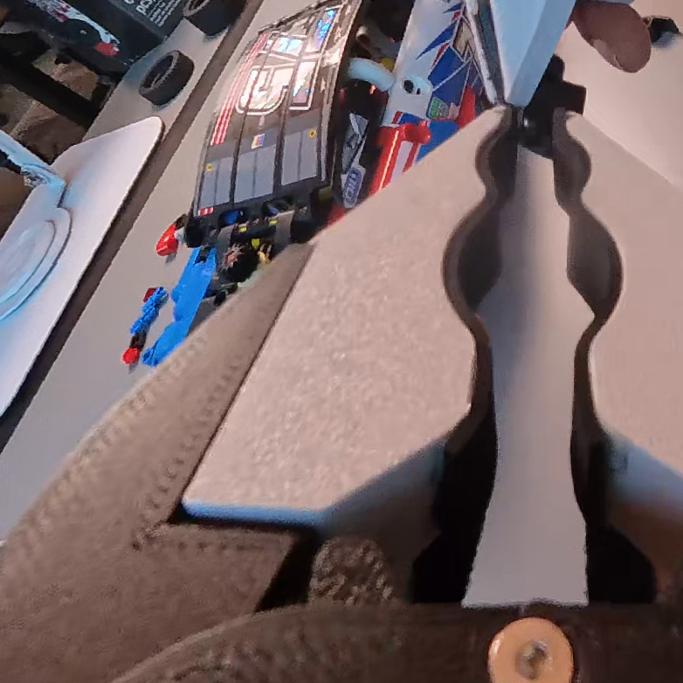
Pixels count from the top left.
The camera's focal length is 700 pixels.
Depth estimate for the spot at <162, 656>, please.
~6.6 cm
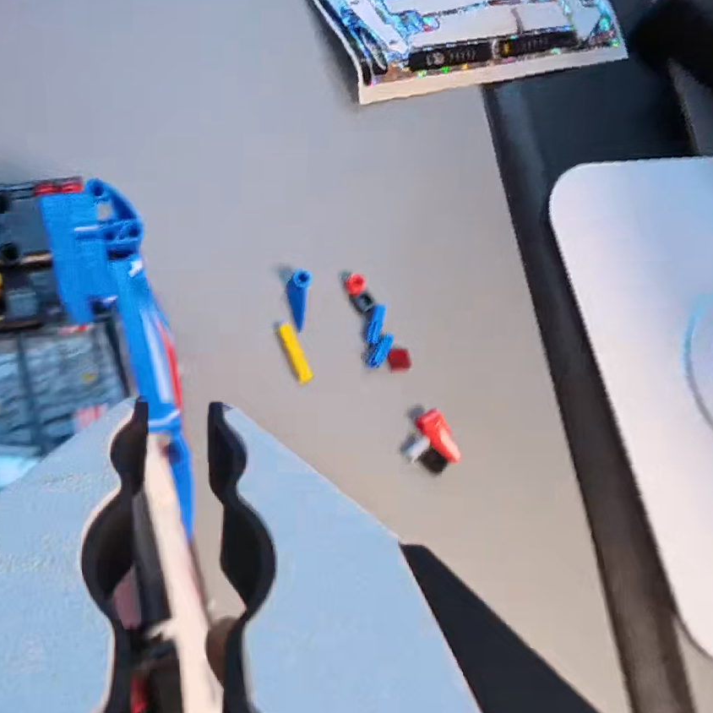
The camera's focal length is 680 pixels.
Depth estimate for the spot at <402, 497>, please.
~26.7 cm
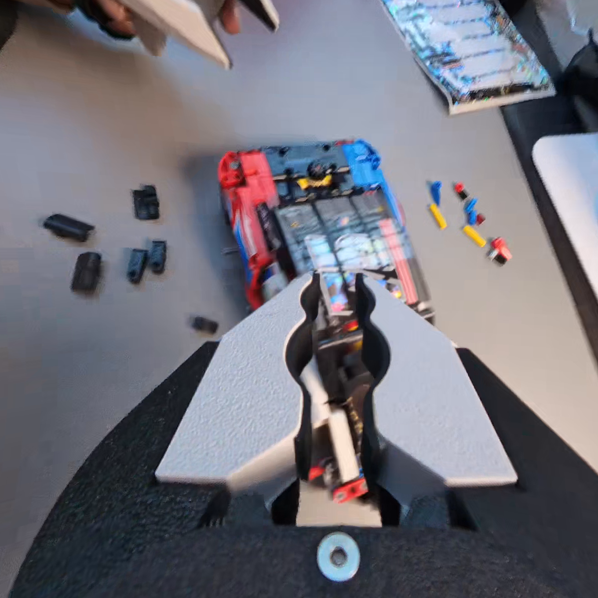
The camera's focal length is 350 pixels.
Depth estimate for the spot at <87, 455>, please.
~21.7 cm
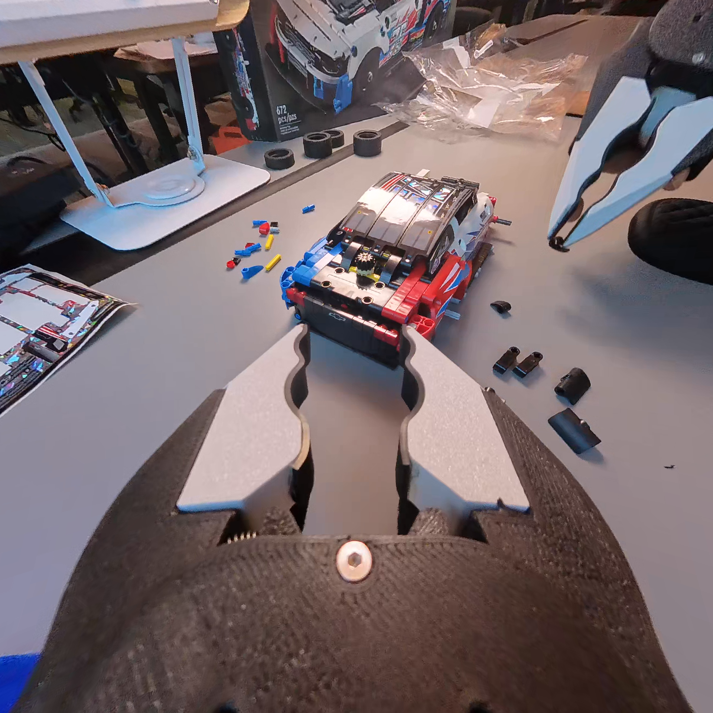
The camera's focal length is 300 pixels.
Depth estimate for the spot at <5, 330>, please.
~24.0 cm
